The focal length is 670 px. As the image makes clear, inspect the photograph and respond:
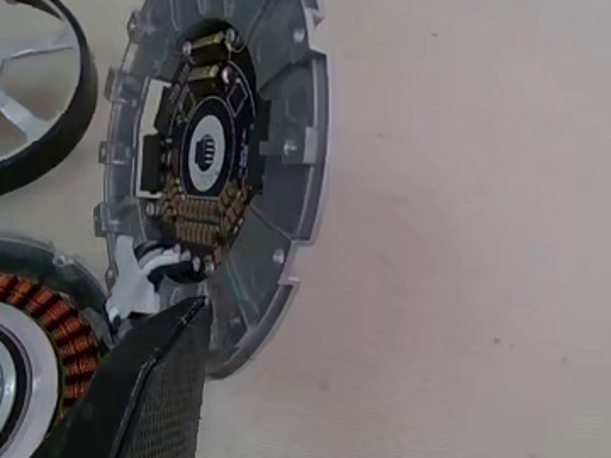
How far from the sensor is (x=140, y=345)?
0.080 metres

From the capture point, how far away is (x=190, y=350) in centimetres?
8.7

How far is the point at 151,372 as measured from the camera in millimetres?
73

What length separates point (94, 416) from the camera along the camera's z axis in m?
0.068

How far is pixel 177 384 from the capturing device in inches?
3.18

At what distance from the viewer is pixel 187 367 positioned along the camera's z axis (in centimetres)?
8.5
